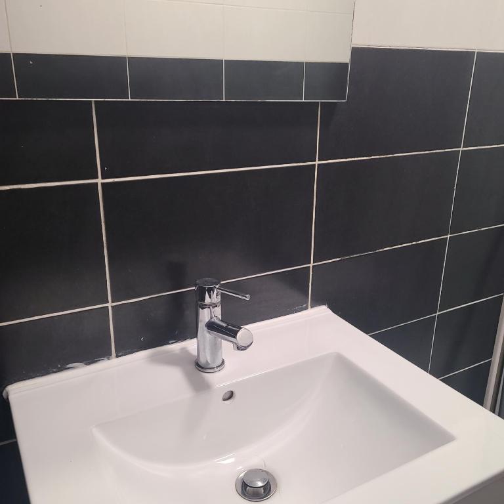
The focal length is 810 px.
the chrome drain stopper observed depth (m) = 1.25
nearer of the point at <446, 283> and the faucet lever handle = faucet lever handle
the chrome faucet depth value (m) = 1.29
the black wall tile seen at <202, 135> distance from viewpoint (m) = 1.32
the point at <382, 375> range from camera (m) = 1.32
